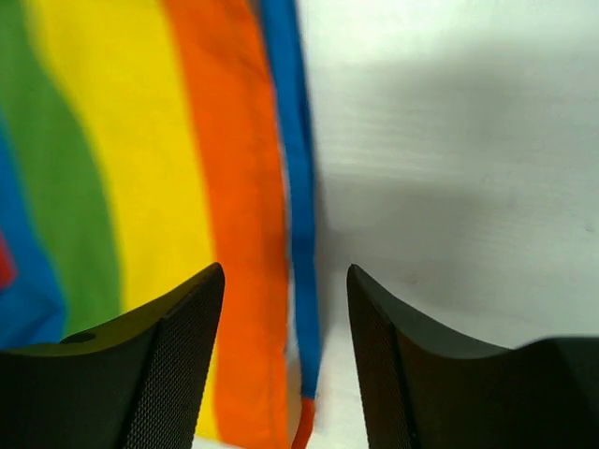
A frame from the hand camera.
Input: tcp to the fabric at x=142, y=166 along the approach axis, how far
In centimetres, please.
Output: Approximately 6.1 centimetres.
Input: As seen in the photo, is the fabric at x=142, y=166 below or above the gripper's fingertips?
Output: The fabric at x=142, y=166 appears above the gripper's fingertips in the photo.
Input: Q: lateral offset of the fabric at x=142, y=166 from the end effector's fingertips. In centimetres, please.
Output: About 7.6 centimetres left.
